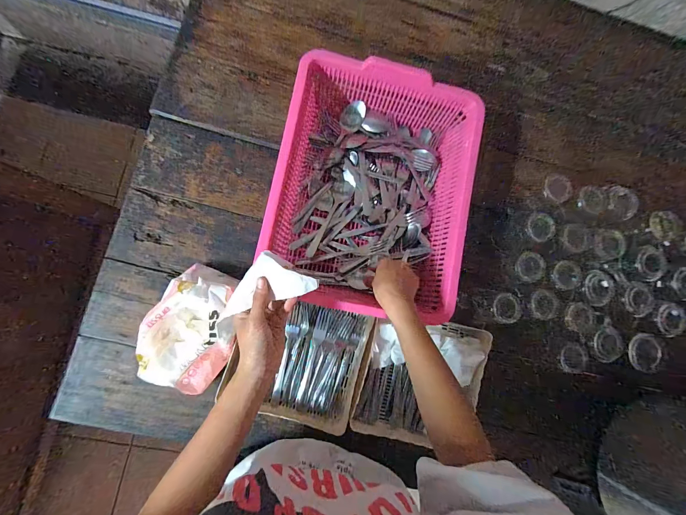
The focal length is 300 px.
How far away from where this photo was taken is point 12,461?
87.5cm

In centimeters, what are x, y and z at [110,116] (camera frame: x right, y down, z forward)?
(-121.9, -74.1, 159.2)

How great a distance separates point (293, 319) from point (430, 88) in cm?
45.6

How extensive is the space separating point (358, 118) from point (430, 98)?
127mm

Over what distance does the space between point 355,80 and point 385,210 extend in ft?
0.741

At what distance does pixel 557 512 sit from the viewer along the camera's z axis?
0.245m

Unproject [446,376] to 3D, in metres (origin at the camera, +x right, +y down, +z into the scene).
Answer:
(0.138, 0.158, 0.404)

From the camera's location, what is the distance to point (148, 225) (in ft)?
1.818

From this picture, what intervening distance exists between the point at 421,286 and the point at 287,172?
308mm

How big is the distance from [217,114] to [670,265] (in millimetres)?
898

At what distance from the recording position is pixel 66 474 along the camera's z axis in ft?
3.349

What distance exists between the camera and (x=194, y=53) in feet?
1.943

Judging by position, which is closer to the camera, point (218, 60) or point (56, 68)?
point (218, 60)

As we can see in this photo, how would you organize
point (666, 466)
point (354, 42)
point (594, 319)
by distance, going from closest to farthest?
point (666, 466) < point (594, 319) < point (354, 42)

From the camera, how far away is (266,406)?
0.526 metres

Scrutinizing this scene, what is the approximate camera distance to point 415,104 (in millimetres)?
535

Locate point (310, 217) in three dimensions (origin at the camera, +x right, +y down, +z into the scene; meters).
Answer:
(-0.061, -0.074, 0.560)

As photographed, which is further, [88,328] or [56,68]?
[56,68]

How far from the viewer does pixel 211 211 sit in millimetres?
566

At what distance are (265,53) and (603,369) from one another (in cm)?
87.2

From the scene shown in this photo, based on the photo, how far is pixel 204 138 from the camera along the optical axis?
1.903ft

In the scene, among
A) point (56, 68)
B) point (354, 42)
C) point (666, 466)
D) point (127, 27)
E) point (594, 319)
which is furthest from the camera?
point (56, 68)
